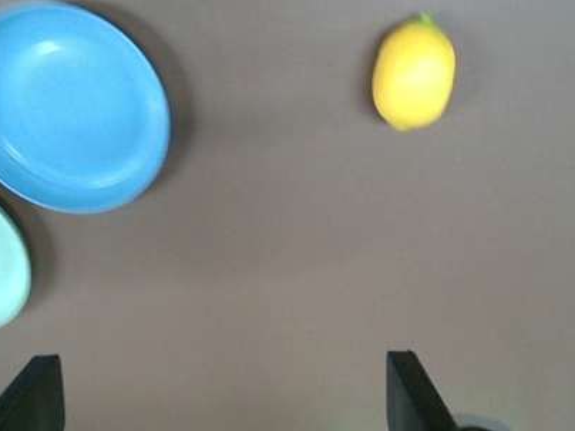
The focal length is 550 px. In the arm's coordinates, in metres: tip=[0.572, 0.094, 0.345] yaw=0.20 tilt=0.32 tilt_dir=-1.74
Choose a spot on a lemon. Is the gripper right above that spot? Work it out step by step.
Lemon: at (416, 61)
Spot straight below the gripper: (292, 67)
Gap right in the picture: about 0.096 m
Gap up in the picture: about 0.021 m
Picture right, in the arm's axes = (cos(yaw), sin(yaw)) = (cos(0.20), sin(0.20)) = (0.980, 0.199)
Picture up, in the arm's axes = (-sin(yaw), cos(yaw)) = (-0.199, 0.980)
Move = gap right * picture right + gap up * picture up = 0.096 * (0.980, 0.199) + 0.021 * (-0.199, 0.980) = (0.090, 0.040) m
Goal = tip + move = (0.572, 0.094) + (0.090, 0.040) = (0.662, 0.134) m
Length of the move = sqrt(0.090^2 + 0.040^2) = 0.098 m
Lined up (within 0.02 m)? 0.098 >= 0.02, so no
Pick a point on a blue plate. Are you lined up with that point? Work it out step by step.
Blue plate: at (57, 100)
Spot straight below the gripper: (292, 67)
Gap right in the picture: about -0.219 m
Gap up in the picture: about -0.031 m
Picture right, in the arm's axes = (cos(yaw), sin(yaw)) = (cos(0.20), sin(0.20)) = (0.980, 0.199)
Picture up, in the arm's axes = (-sin(yaw), cos(yaw)) = (-0.199, 0.980)
Move = gap right * picture right + gap up * picture up = -0.219 * (0.980, 0.199) + (-0.031) * (-0.199, 0.980) = (-0.208, -0.074) m
Goal = tip + move = (0.572, 0.094) + (-0.208, -0.074) = (0.364, 0.020) m
Length of the move = sqrt((-0.208)^2 + (-0.074)^2) = 0.221 m
Lined up (within 0.02 m)? 0.221 >= 0.02, so no
